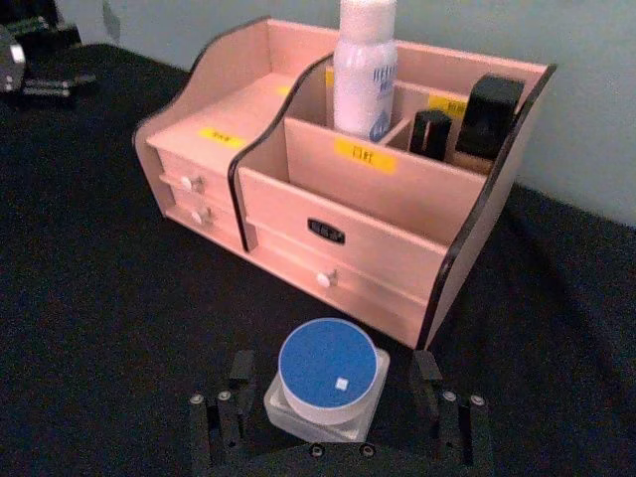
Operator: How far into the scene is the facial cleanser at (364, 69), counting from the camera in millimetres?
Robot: Around 256 millimetres
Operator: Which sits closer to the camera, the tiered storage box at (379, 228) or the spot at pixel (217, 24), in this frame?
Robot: The tiered storage box at (379, 228)
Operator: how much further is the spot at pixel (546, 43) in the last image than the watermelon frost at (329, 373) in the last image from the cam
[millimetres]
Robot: Around 125 millimetres
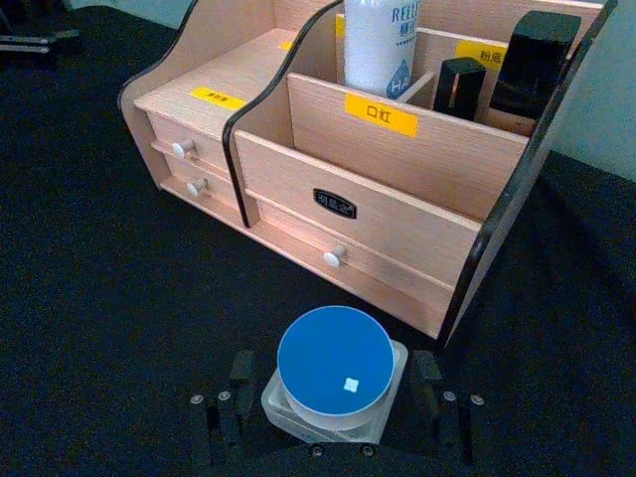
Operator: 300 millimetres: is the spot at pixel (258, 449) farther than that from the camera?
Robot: No
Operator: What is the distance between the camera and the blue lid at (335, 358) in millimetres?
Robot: Around 176 millimetres
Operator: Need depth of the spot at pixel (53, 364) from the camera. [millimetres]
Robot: Around 244 millimetres
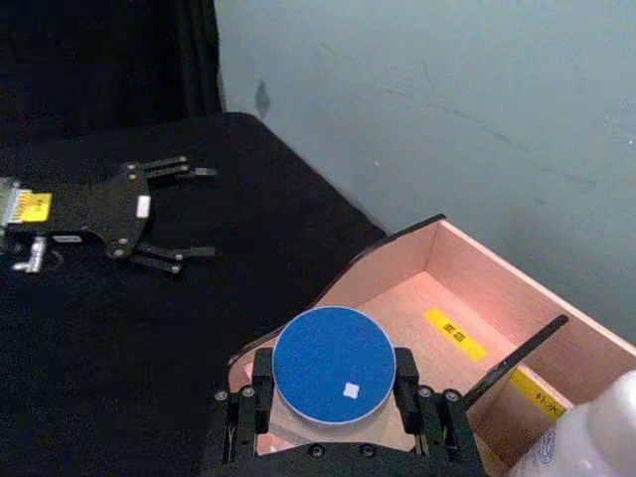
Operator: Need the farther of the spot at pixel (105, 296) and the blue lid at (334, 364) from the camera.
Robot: The spot at pixel (105, 296)
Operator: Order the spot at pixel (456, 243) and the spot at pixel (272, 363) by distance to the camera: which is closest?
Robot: The spot at pixel (272, 363)
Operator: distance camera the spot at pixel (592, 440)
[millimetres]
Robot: Around 147 millimetres
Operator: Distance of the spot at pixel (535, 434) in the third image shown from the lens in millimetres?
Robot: Around 224 millimetres
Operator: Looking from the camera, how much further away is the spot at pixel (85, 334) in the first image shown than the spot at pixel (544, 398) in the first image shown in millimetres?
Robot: Around 50 millimetres
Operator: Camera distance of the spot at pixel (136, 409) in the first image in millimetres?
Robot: Around 251 millimetres
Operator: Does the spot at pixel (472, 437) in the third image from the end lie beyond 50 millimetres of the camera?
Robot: Yes
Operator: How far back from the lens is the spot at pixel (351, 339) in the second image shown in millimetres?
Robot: Around 182 millimetres
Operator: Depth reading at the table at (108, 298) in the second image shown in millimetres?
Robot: Around 276 millimetres
